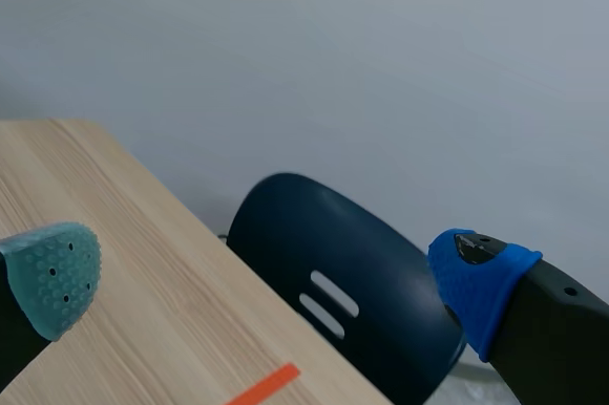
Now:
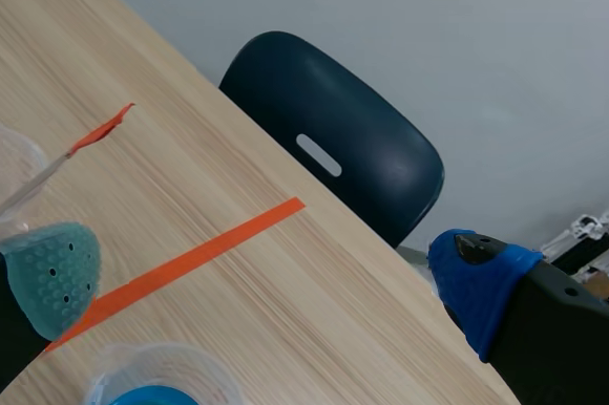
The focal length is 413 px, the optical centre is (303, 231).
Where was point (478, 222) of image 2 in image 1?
hidden
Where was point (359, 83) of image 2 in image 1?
[370, 216]
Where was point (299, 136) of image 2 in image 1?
[313, 273]
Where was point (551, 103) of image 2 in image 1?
[607, 199]
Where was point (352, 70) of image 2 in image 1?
[378, 187]
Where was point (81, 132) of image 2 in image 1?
hidden
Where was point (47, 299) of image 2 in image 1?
on the gripper
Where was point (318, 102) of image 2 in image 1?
[328, 238]
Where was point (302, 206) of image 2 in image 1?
[297, 373]
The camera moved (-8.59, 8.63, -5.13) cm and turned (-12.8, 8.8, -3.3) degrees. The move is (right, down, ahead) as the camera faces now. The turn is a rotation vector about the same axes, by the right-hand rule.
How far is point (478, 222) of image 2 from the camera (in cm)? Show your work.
Match in image 1: hidden, so can't triangulate
Depth ≈ 158.5 cm
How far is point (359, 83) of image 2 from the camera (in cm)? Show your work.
Match in image 1: (370, 216)
Lens distortion: small
Corrected for the turn = (370, 216) rotated by (12.8, -8.8, 3.3) degrees = (310, 124)
Shift in x = 310 - 359 = -49 px
Pixels from centre = 310 - 303 = 7 px
Depth = (focal length * move right - pixels from centre * move ahead) / shift = (413 * (-8.59) - 7 * (-5.13)) / (-49) = (-3547.67 - (-35.91)) / (-49) = -3511.76 / (-49) = 71.7 cm
